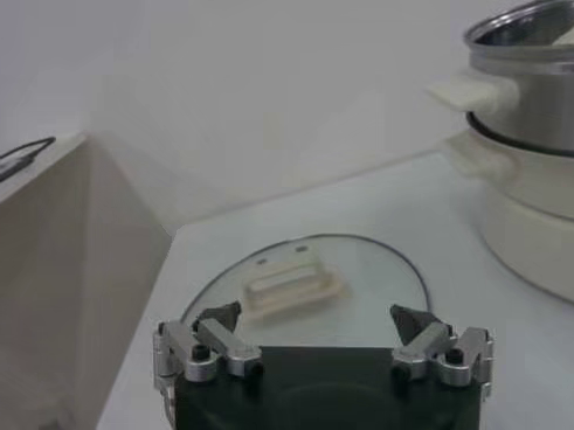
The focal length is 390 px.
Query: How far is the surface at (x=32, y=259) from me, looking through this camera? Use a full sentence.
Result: Measured from the camera, the surface at (x=32, y=259) is 743 mm away.
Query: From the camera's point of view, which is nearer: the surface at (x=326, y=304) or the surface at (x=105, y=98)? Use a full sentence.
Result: Of the surface at (x=105, y=98) and the surface at (x=326, y=304), the one nearer the lens is the surface at (x=326, y=304).
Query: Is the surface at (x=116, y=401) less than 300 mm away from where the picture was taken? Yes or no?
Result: No.
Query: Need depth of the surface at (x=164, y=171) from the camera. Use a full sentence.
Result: Measured from the camera, the surface at (x=164, y=171) is 665 mm away.
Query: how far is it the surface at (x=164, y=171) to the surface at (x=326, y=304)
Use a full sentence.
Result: The Euclidean distance from the surface at (x=164, y=171) to the surface at (x=326, y=304) measures 393 mm.
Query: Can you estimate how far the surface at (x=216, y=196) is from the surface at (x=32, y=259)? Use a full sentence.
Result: As the crow flies, the surface at (x=32, y=259) to the surface at (x=216, y=196) is 383 mm.
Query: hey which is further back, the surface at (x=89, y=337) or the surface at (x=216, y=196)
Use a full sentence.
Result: Of the surface at (x=89, y=337) and the surface at (x=216, y=196), the more remote from the camera is the surface at (x=89, y=337).
